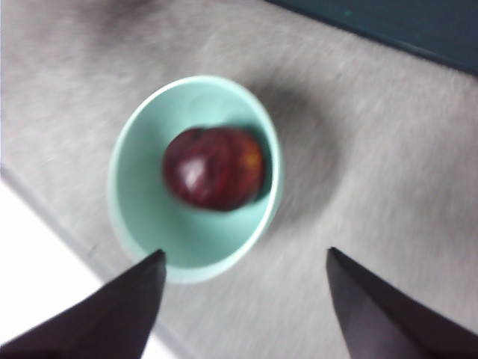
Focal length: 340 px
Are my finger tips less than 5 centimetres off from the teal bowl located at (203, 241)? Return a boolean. False
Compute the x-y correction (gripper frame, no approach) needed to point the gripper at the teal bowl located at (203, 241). Left by 2.9 centimetres, down by 4.9 centimetres
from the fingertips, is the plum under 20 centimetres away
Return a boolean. True
